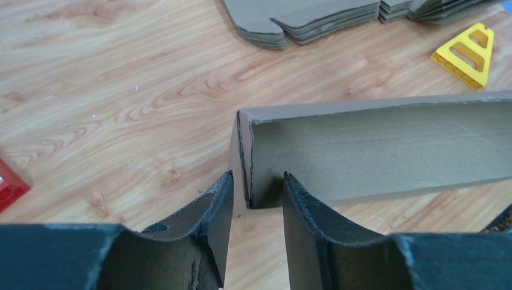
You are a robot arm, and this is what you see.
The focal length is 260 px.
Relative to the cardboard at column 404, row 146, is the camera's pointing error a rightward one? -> no
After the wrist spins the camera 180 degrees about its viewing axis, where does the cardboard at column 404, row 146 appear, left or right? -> left
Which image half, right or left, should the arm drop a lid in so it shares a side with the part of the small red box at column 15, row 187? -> left
